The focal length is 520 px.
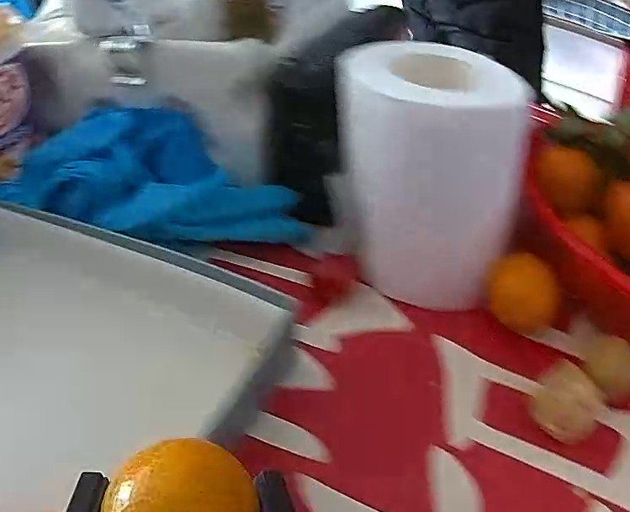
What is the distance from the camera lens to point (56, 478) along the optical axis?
0.531 ft

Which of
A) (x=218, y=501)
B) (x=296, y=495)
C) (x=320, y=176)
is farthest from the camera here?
(x=320, y=176)

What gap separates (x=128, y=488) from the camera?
88mm

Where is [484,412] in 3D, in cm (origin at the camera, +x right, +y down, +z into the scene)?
(7.0, 5.7, 19.2)

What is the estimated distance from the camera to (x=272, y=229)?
250mm

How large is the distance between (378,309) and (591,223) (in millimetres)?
112

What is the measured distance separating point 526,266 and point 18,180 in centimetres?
28.1

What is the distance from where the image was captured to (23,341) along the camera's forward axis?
0.696ft

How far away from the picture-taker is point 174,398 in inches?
7.54

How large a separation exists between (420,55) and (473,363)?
0.13 meters

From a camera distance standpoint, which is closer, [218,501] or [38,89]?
[218,501]

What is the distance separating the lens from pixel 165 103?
0.834ft

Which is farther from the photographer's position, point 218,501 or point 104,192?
point 104,192

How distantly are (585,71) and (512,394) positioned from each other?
137.9 centimetres

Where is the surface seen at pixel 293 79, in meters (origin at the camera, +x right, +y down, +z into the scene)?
(-0.006, -0.080, 0.228)

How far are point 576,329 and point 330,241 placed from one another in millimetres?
129

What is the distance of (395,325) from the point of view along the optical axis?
0.738 feet

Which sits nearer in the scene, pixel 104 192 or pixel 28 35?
pixel 104 192

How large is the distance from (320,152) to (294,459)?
0.445 feet

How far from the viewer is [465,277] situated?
0.22 metres

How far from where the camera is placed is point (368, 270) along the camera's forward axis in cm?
23.8

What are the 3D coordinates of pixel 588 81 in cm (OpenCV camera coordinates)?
(78.2, -50.6, 125.1)

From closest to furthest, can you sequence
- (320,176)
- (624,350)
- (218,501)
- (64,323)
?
(218,501) → (624,350) → (64,323) → (320,176)
